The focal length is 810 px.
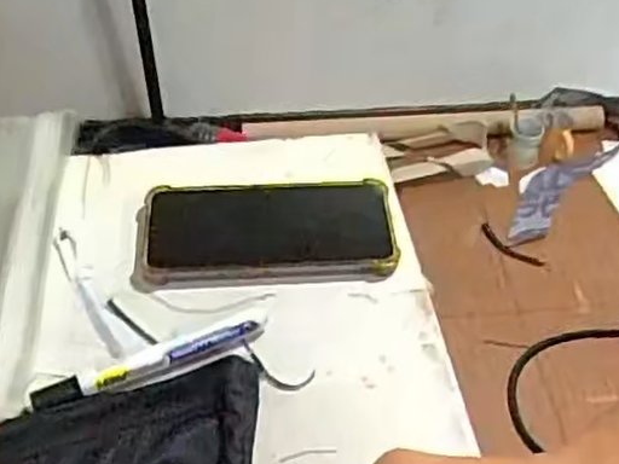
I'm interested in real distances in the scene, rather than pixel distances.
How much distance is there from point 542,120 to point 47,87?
1.237 metres

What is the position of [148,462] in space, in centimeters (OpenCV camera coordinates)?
(-8.5, 12.2, 42.7)

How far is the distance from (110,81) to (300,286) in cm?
169.8

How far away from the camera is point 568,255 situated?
172.9cm

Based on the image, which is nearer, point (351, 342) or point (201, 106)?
point (351, 342)

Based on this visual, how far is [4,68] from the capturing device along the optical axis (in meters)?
2.027

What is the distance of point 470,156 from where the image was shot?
1888mm

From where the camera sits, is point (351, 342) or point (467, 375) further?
point (467, 375)

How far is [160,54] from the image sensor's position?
82.56 inches

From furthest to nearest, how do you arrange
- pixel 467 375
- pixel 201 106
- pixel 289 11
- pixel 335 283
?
pixel 201 106 → pixel 289 11 → pixel 467 375 → pixel 335 283

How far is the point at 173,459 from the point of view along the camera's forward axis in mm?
425

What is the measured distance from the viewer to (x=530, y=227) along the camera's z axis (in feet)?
5.862

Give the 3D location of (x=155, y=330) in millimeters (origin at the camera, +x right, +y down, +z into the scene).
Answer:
(-95, 60, 497)

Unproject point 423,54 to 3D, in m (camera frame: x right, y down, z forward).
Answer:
(0.275, -0.427, 1.977)

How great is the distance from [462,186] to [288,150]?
1.314 meters

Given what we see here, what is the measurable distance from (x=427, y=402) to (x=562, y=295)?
1297mm

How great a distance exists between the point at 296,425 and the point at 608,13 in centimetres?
174.3

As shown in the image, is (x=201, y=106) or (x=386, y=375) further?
(x=201, y=106)

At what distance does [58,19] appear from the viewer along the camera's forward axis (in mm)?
1917

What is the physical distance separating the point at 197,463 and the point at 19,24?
1.740 meters

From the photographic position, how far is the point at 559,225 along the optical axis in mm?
1757

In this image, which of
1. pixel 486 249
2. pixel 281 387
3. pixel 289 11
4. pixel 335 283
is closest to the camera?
pixel 281 387

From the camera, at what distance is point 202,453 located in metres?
0.427
